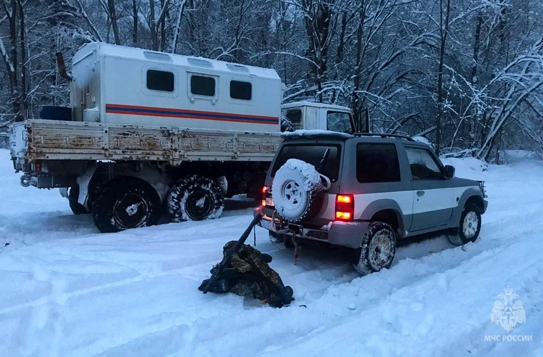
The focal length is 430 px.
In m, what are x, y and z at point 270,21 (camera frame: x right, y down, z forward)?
(-0.05, -7.52, 20.86)

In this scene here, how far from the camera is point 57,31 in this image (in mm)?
18922

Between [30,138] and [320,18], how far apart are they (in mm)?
15196

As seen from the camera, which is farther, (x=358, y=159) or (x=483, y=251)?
(x=483, y=251)

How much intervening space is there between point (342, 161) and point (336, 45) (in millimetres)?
16126

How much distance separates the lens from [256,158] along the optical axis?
31.8 ft

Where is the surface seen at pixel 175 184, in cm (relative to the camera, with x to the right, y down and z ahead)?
(-195, 12, 880)

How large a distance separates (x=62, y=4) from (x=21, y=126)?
1422 centimetres

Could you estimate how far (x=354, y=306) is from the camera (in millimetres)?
4523

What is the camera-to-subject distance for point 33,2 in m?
20.3

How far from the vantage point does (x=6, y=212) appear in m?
9.44

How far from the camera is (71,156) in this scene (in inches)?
287

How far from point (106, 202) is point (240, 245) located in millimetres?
3988

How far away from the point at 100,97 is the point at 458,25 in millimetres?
17025

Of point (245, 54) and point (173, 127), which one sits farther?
point (245, 54)

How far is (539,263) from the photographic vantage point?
5793 millimetres

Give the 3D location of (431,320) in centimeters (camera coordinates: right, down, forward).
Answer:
(150, 133, 407)

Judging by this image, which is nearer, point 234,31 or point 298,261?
point 298,261

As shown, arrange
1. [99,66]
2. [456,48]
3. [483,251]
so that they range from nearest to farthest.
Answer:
1. [483,251]
2. [99,66]
3. [456,48]

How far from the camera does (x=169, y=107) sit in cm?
903

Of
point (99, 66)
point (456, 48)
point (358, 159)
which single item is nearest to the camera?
point (358, 159)

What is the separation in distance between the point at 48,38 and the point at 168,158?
16763 mm

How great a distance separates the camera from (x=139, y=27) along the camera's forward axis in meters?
23.1
